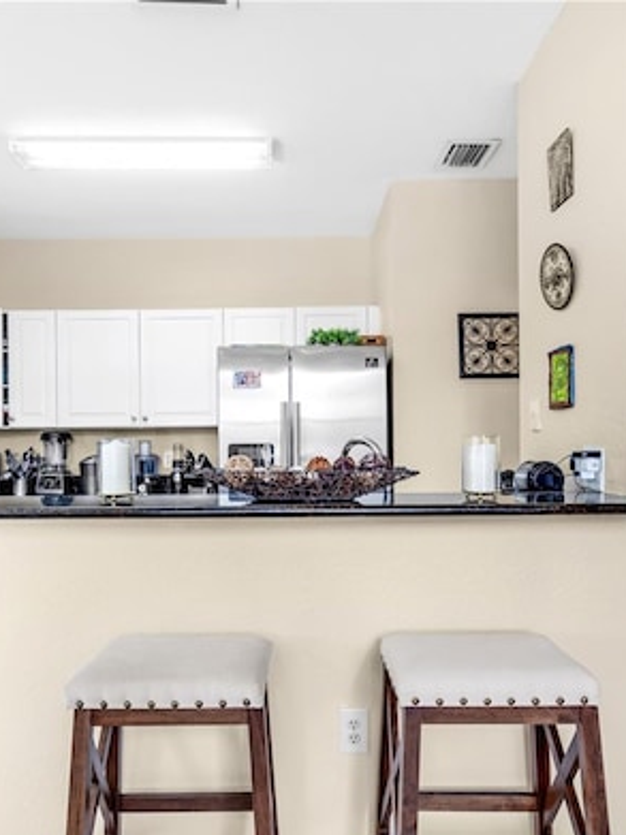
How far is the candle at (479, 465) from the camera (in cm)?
193.2
